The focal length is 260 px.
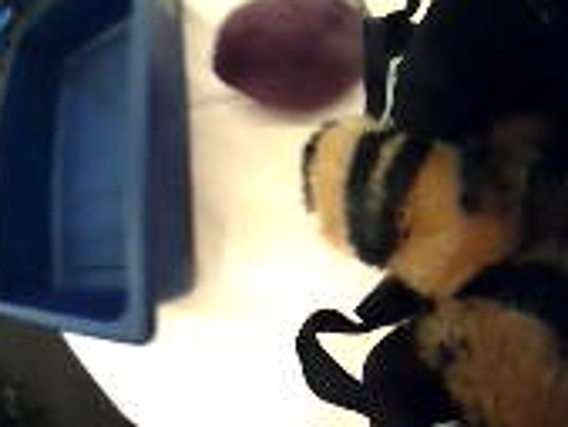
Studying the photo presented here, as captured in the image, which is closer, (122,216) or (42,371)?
(122,216)

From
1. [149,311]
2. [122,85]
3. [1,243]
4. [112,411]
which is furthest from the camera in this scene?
[112,411]

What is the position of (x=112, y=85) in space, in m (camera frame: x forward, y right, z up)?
(0.262, -0.190, 0.171)

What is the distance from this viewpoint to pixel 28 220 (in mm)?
201

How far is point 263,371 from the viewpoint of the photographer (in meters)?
0.20

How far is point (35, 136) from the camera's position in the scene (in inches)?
8.99

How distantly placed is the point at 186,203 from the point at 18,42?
38.9 cm

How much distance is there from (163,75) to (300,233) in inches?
6.31

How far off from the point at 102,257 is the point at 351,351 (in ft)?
0.81

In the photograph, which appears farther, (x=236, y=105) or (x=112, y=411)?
(x=112, y=411)

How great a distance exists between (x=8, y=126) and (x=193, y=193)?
0.27m

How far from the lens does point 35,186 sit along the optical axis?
8.57 inches

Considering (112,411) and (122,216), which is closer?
(122,216)

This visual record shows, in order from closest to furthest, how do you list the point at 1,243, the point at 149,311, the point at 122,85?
the point at 149,311 → the point at 1,243 → the point at 122,85

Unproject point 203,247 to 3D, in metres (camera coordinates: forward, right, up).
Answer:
(0.213, -0.065, -0.028)

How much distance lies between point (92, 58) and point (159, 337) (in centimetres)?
38.9

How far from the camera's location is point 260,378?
0.638 feet

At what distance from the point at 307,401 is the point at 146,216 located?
0.19 m

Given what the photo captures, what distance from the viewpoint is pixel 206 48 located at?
0.24m

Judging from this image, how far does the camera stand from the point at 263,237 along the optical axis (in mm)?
209

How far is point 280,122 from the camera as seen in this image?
220 mm

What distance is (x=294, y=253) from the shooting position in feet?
0.67

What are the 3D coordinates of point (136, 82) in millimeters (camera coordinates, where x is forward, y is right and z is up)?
(135, -80, 85)
